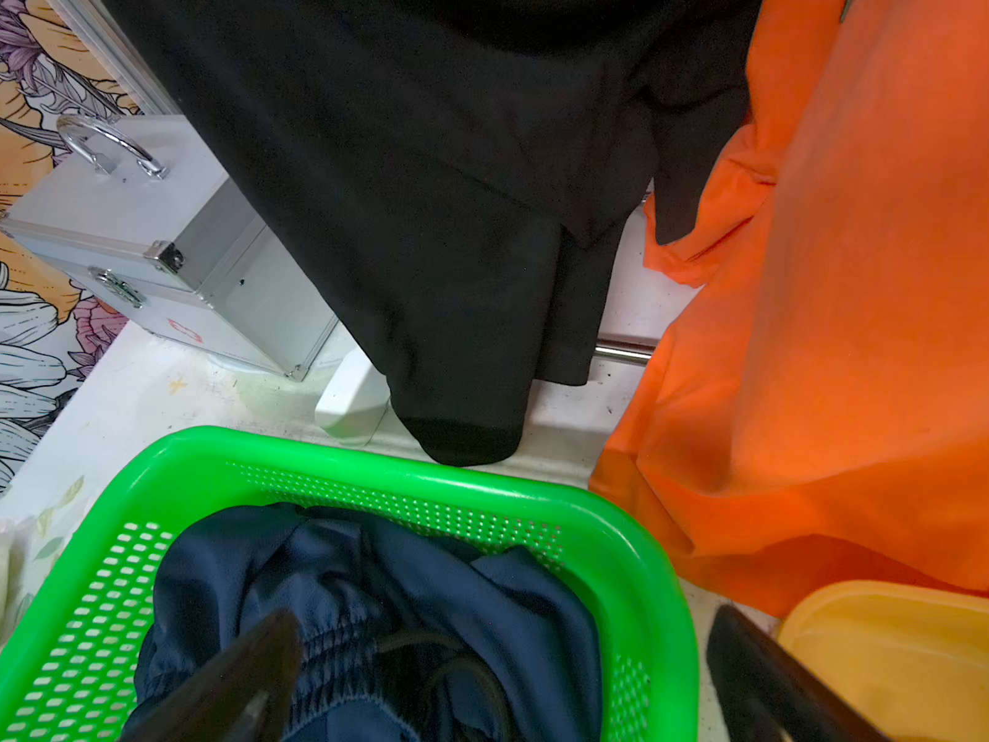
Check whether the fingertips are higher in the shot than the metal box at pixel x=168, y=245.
no

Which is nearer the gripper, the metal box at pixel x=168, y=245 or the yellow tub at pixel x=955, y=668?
the yellow tub

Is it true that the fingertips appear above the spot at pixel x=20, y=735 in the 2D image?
yes

